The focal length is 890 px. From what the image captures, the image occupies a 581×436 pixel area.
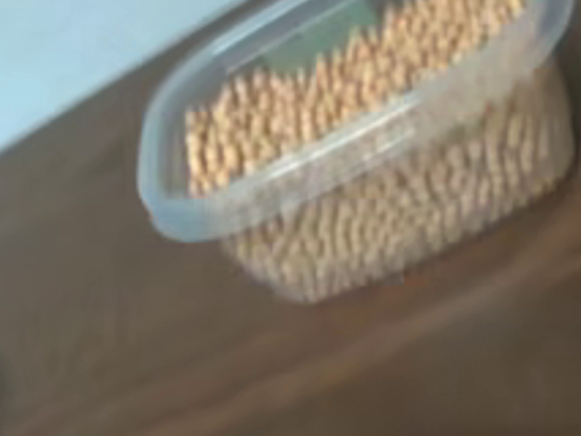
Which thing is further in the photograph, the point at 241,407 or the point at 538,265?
the point at 241,407

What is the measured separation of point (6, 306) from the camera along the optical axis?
465 mm

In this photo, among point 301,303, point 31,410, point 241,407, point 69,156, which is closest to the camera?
point 241,407

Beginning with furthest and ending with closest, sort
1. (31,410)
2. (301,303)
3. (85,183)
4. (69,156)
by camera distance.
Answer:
(69,156) > (85,183) > (31,410) > (301,303)

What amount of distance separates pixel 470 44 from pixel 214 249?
0.147 metres

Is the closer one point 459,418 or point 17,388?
point 459,418

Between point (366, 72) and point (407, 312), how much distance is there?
99 mm

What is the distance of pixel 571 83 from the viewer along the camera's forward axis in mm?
350

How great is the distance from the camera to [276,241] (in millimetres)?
305

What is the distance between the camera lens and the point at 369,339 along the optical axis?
31.0 centimetres

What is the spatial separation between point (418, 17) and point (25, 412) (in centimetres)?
23.8

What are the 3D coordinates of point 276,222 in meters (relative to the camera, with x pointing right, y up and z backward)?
(-0.004, -0.002, -0.298)

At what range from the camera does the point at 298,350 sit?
32.5 centimetres

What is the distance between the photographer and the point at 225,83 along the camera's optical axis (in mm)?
364

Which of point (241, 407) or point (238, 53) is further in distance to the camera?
point (238, 53)

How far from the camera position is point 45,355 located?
41.4cm

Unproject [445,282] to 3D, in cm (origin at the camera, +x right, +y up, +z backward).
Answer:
(5.5, -2.3, -31.0)

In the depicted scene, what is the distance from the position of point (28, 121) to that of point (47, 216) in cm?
13.0

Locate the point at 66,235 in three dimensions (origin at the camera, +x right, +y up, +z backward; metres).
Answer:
(-0.122, -0.010, -0.487)

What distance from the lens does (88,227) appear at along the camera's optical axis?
18.85 inches

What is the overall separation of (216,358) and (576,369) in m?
0.145

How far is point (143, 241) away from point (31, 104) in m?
0.223

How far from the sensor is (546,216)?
1.006 feet
